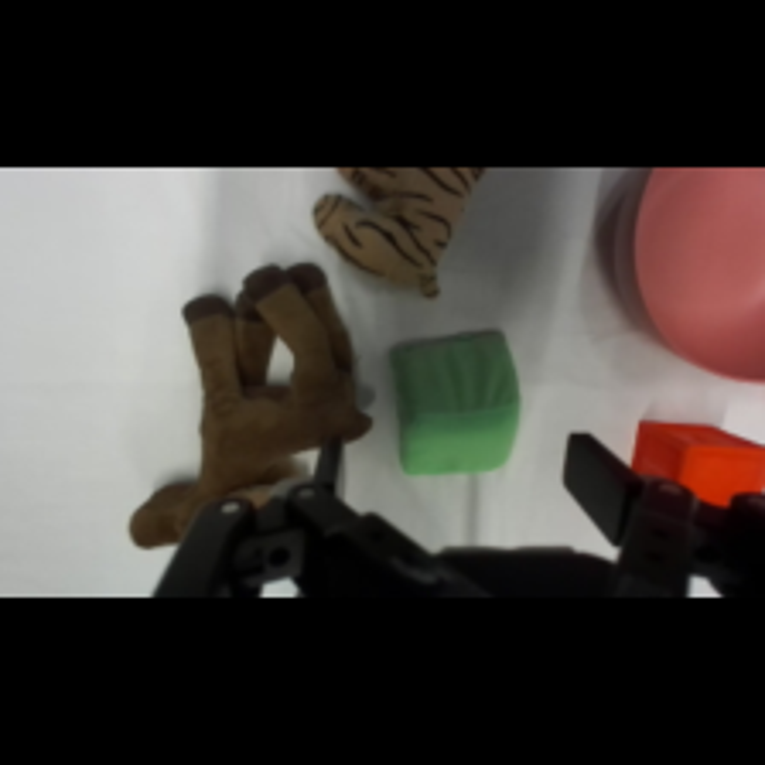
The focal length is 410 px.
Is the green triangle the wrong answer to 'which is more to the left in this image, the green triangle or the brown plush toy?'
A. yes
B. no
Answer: A
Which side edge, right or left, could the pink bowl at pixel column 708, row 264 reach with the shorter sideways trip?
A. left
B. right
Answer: B
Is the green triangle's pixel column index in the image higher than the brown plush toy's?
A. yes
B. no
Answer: A
